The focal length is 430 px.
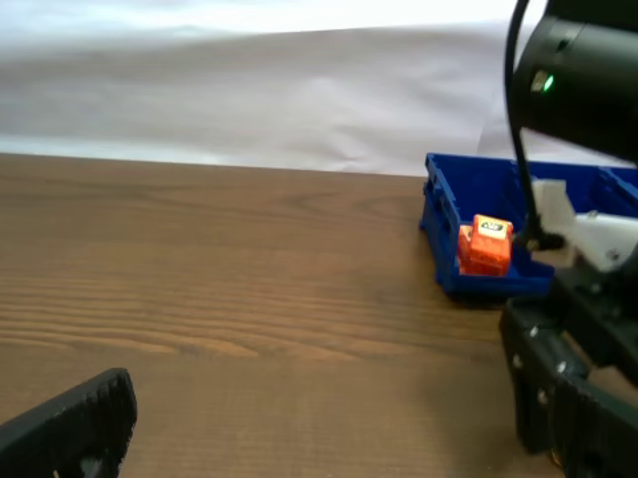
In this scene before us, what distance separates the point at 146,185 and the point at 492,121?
463 millimetres

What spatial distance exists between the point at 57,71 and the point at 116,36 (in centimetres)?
9.8

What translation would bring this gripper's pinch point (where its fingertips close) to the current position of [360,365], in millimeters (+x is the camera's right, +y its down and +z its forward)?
(28, 60, 227)

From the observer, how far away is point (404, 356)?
33.3cm

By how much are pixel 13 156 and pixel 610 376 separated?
0.74m

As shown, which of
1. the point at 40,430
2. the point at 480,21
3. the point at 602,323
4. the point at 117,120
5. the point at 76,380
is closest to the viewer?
the point at 40,430

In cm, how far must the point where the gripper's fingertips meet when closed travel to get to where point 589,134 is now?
13.8

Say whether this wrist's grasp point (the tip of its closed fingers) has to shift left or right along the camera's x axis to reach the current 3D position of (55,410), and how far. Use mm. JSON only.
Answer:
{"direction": "left", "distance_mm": 51}

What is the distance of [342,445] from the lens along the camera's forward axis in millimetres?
268

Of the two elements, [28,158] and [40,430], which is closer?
[40,430]

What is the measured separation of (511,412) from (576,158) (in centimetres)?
44.9

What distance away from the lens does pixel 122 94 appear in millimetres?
585

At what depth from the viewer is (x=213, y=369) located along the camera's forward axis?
1.032ft

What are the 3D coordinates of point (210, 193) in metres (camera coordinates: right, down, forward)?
(-0.137, -0.058, 0.554)

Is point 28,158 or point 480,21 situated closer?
point 480,21

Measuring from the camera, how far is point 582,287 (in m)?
0.20

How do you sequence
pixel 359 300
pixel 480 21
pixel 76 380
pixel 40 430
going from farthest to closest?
pixel 480 21, pixel 359 300, pixel 76 380, pixel 40 430

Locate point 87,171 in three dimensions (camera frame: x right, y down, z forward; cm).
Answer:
(-31.3, -9.1, 59.0)

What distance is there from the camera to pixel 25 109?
60.2cm

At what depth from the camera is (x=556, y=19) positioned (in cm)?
15.9

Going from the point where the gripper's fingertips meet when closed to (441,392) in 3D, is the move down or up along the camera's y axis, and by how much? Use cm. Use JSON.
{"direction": "down", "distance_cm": 7.4}

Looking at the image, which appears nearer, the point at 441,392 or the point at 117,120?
the point at 441,392

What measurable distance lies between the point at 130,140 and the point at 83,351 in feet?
1.25

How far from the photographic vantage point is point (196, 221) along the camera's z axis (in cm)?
49.3

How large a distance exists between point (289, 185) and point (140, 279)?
249 millimetres

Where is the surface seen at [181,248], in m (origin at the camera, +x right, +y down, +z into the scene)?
(-0.139, 0.010, 0.444)

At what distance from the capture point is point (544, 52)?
0.16m
